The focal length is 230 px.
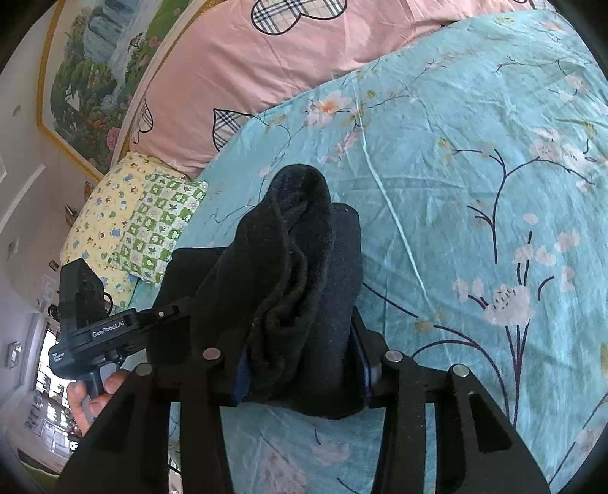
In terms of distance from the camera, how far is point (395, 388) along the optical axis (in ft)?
0.215

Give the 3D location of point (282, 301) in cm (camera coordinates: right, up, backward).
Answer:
(-1.0, -2.3, -10.7)

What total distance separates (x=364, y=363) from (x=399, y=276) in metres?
0.069

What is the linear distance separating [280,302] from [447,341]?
0.271ft

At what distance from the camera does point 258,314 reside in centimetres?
10.5

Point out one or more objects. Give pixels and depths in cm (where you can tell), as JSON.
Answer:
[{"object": "yellow pillow", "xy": [103, 217], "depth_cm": 55.1}, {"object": "gold-framed painting", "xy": [95, 76]}, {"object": "pants", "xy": [300, 258], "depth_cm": 11.9}]

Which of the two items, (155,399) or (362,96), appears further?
(362,96)

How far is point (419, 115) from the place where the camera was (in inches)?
7.48

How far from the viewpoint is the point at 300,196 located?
5.76 inches

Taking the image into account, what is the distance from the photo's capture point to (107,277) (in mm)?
522

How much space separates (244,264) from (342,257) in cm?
5.7

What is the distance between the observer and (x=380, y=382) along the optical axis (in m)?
0.071

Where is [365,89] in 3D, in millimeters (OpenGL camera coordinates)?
(104, 272, -311)

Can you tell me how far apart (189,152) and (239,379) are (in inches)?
28.61

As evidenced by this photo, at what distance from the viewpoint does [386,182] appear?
0.599 ft

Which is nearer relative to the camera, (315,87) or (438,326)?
(438,326)

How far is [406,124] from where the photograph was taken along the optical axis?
19.9cm

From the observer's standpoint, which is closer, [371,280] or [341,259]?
[341,259]
